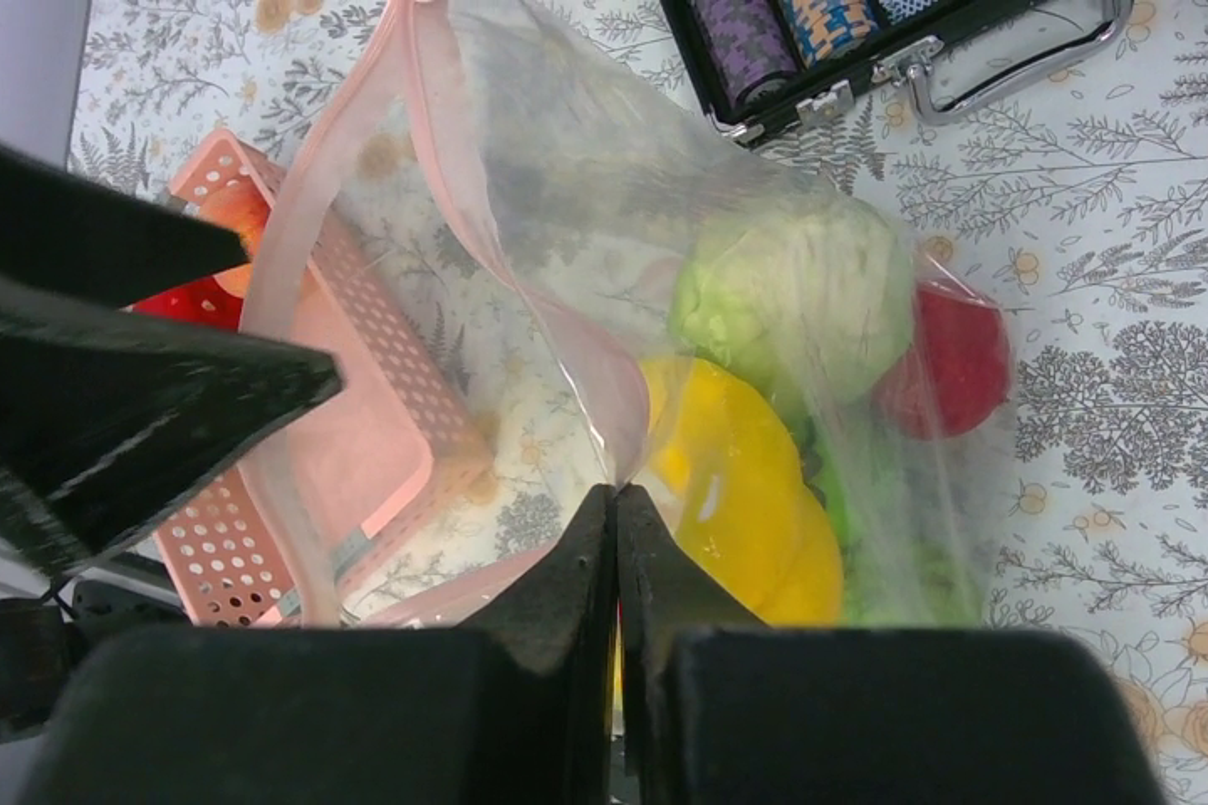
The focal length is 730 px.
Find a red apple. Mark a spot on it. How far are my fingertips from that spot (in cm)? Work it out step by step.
Where the fingertips would meet: at (618, 500), depth: about 14.9 cm
Red apple: at (943, 386), depth: about 35.9 cm
Ahead = object depth - fingertip depth = 35.9 - 14.9 = 21.0 cm
Right of the fingertips: about 16.0 cm
Down from the fingertips: about -3.0 cm
Total distance = sqrt(ahead^2 + right^2 + down^2) = sqrt(21.0^2 + 16.0^2 + (-3.0)^2) = 26.6 cm
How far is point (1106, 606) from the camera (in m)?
0.341
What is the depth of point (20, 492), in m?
0.158
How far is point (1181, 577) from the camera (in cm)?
33.1
